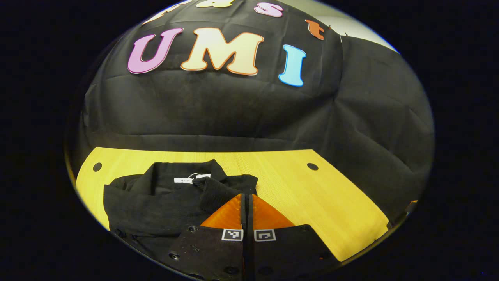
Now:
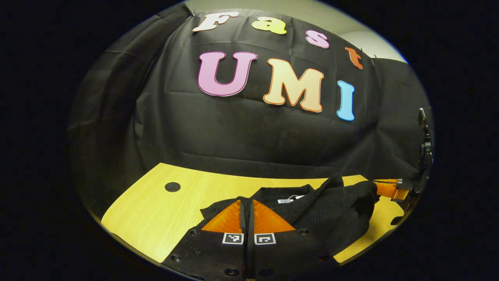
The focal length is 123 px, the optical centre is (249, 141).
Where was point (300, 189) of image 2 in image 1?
[202, 166]
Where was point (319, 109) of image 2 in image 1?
[253, 72]
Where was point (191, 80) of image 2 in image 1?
[124, 64]
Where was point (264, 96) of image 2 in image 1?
[182, 64]
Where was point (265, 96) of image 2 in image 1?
[184, 64]
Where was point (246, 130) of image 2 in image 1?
[165, 102]
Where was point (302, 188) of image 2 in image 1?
[204, 164]
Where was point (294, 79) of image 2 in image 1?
[221, 43]
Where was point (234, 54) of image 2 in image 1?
[162, 33]
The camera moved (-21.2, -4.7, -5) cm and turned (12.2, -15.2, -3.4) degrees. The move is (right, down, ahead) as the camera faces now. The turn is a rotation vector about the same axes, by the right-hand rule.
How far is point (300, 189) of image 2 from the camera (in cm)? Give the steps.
In image 1: (202, 166)
Lens distortion: too large to triangulate
Depth by eye ≈ 36.3 cm
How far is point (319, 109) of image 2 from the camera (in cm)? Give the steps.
In image 1: (253, 72)
Lens distortion: too large to triangulate
Depth by eye ≈ 58.4 cm
